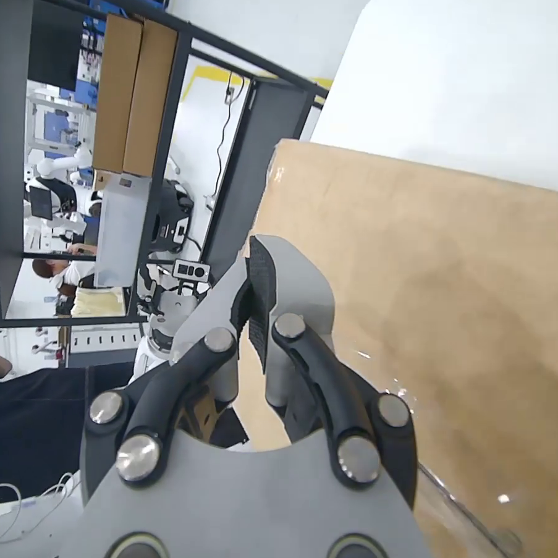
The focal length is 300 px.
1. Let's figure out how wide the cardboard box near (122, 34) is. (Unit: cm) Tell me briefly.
The width across the cardboard box near (122, 34) works out to 6.1 centimetres.
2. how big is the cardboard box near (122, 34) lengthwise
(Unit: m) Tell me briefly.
Taking its longest dimension, the cardboard box near (122, 34) measures about 0.286 metres.
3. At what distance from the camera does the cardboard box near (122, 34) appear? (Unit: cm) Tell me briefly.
The camera is separated from the cardboard box near (122, 34) by 52.2 centimetres.
